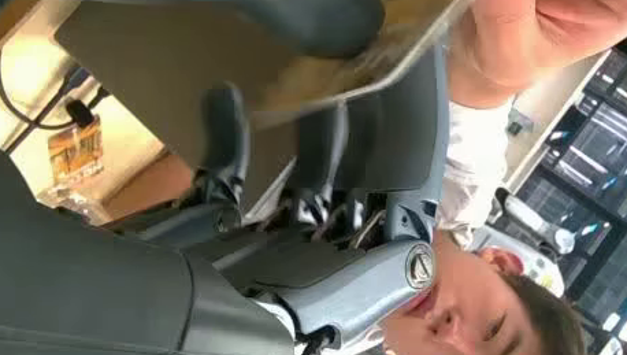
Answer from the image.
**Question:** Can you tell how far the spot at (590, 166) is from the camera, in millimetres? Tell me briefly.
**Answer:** Its depth is about 4782 mm.

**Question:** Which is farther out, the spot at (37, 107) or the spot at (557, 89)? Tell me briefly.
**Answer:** Probably the spot at (557, 89).

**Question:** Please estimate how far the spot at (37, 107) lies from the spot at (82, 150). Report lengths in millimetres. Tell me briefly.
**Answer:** Best guess: 86 mm.

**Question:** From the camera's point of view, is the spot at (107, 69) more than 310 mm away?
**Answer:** yes

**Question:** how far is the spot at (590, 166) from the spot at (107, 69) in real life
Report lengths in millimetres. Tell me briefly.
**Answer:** approx 5017 mm

